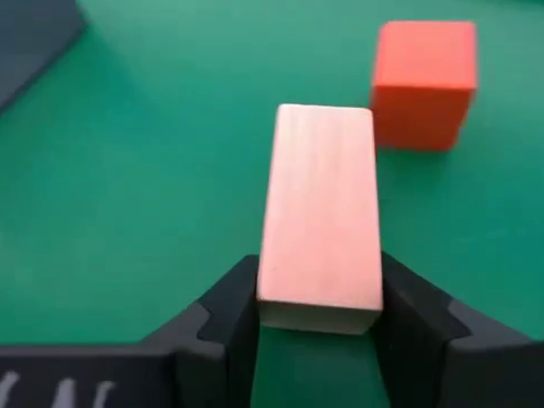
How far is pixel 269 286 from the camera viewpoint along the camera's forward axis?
8.4 centimetres

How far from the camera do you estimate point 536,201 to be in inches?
4.98

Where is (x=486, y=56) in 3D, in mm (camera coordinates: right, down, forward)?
(96, -66, 162)

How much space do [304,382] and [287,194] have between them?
0.192ft

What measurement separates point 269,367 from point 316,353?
0.051ft

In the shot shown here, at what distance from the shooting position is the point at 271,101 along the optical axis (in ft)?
0.554

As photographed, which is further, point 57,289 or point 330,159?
point 57,289

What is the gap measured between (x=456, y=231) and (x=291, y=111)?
0.232ft

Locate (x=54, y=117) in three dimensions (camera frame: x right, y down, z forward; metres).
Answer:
(-0.109, -0.043, 0.180)

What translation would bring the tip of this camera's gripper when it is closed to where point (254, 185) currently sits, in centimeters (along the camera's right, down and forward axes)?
(-1.7, -2.6, 3.9)

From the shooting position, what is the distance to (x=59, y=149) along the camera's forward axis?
17.1cm

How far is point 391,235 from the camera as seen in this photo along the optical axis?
12.9cm

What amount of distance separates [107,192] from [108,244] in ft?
0.083

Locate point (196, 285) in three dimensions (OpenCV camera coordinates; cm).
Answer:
(-2.7, 2.9, 13.1)

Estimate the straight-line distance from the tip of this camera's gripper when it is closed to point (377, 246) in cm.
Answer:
2.8

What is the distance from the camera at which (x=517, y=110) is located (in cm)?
14.6

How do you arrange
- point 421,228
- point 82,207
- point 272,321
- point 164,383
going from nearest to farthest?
1. point 164,383
2. point 272,321
3. point 421,228
4. point 82,207

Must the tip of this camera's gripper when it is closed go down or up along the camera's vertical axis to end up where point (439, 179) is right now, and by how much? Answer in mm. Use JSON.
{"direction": "up", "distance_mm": 28}

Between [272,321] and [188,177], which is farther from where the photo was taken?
[188,177]

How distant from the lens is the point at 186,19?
0.666 feet

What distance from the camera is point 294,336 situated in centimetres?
11.6

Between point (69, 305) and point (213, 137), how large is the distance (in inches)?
3.51

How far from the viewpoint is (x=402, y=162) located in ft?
0.464

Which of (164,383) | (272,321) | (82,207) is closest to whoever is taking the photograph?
(164,383)

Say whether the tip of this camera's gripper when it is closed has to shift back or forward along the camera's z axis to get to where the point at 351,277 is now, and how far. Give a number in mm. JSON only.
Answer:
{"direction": "back", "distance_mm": 24}

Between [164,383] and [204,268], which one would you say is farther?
[204,268]

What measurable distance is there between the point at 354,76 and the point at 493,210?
3.28 inches
